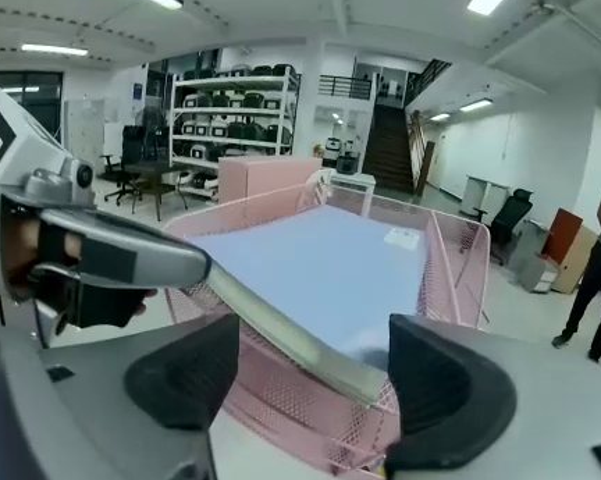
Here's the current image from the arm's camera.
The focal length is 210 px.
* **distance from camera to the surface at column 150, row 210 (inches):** 111.5
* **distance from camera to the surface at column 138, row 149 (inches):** 110.7
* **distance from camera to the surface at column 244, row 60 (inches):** 215.5
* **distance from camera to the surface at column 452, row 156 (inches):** 171.5
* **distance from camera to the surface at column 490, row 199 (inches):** 111.2
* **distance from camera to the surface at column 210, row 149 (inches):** 120.1
